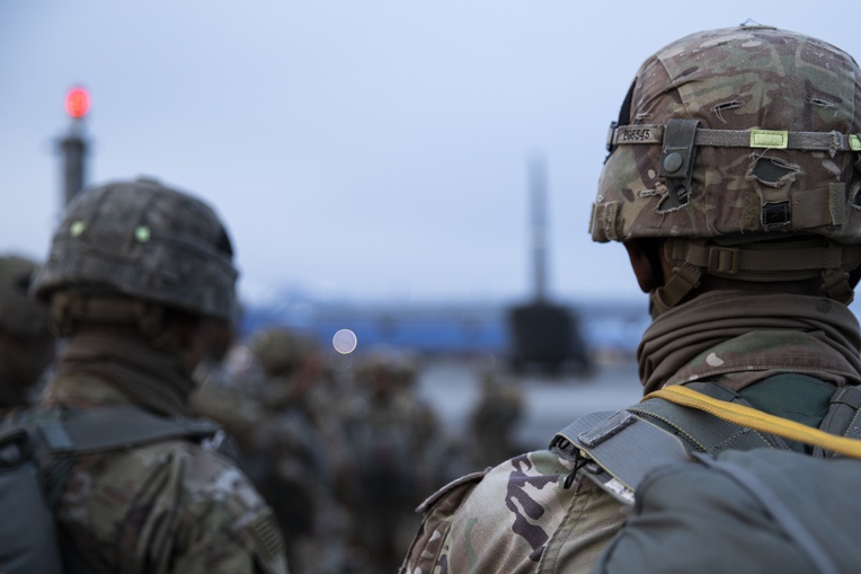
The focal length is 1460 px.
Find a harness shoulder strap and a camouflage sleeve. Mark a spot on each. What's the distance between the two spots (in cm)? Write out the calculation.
Harness shoulder strap: pixel (114, 429), depth ≈ 173.1 cm
Camouflage sleeve: pixel (193, 573), depth ≈ 166.6 cm
Gap across the image ≈ 19.4 cm
Depth gap = 173.1 - 166.6 = 6.5 cm
Total distance = √(gap across the image² + depth gap²) = √(19.4² + 6.5²) = 20.5 cm
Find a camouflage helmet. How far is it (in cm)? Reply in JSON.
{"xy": [752, 160], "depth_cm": 133.9}
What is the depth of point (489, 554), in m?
1.299
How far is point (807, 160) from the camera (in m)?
1.342
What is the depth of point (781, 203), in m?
1.331
